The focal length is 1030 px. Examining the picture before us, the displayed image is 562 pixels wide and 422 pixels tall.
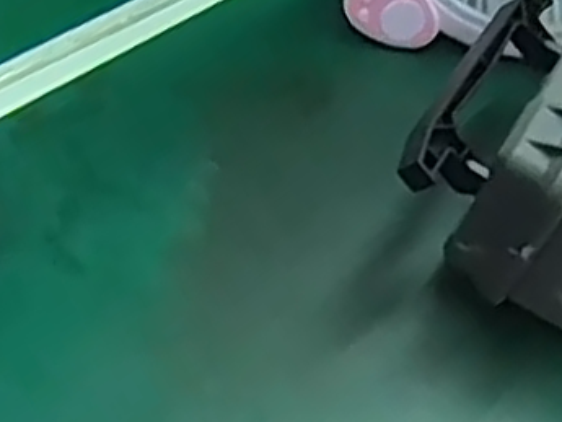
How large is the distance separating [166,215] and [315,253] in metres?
0.08

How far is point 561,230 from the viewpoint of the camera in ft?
1.56

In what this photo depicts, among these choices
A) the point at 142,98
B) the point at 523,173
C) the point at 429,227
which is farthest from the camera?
the point at 142,98

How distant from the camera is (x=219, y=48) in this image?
66.9 cm

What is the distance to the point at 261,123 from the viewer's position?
63.9 cm

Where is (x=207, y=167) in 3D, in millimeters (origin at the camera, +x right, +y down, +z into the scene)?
(-42, -25, 597)

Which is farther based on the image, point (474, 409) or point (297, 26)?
point (297, 26)

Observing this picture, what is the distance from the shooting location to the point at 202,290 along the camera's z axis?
1.758 ft

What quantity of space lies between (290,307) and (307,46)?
21.1cm

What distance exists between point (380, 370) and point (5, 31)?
0.79m

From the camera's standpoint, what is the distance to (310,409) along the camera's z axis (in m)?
0.49

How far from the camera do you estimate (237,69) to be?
0.66 m

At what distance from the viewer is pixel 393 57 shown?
2.201 ft

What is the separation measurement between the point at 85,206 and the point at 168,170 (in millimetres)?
53

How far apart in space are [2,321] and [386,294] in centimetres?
19.7

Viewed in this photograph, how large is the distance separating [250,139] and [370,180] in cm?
7.8

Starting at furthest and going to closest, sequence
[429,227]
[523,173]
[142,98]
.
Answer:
[142,98]
[429,227]
[523,173]

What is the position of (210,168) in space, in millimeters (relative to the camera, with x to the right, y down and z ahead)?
(-40, -25, 596)

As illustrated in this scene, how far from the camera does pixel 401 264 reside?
1.849 feet

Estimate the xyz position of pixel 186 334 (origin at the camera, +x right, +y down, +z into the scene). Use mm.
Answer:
(-47, 61, 516)

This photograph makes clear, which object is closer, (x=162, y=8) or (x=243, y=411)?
(x=243, y=411)

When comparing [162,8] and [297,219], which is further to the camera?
[162,8]

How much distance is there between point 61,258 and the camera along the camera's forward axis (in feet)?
1.79
